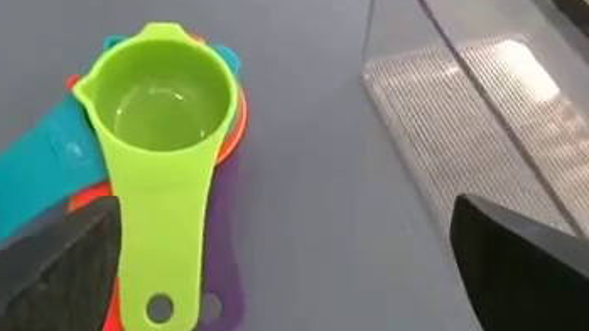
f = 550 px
1. From where the camera sits, does pixel column 561, row 98 lie nearer than pixel column 270, row 152? Write 1 for yes and 0 for no.
0
2. Depth order question: does pixel column 358, row 206 come after pixel column 152, row 178 going away from the camera? Write 1 for yes and 0 for no.
1
3. Who's closer to the camera, pixel column 346, row 213 or pixel column 157, row 323? Tell me briefly.
Pixel column 157, row 323, by the look of it.
4. Where along the depth axis is pixel column 58, row 90, counting from the camera? Answer in inches. Tell me briefly.
The camera is 12.3 in from pixel column 58, row 90.
5. How far apart are pixel column 346, row 213 and pixel column 152, row 178 in real space, point to point? Answer in inches. Tell me briefly.
They're about 4.6 in apart.
6. Say how far pixel column 561, row 98 is from pixel column 358, row 206. Answer in inches. Tell me briefly.
That's roughly 6.3 in.
7. How far is pixel column 157, row 323 located from pixel column 270, row 152? Answer in inches. Tell me briefly.
Approximately 5.2 in.
